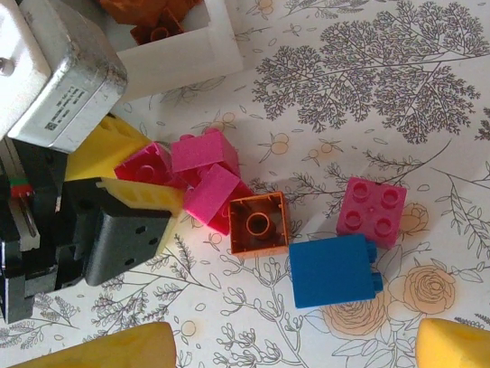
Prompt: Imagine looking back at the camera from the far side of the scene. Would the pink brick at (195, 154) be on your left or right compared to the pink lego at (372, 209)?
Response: right

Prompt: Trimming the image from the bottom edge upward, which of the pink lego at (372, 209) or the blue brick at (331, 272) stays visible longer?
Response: the pink lego

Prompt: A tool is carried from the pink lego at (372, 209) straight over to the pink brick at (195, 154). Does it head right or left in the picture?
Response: left

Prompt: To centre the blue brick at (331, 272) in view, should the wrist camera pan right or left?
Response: right

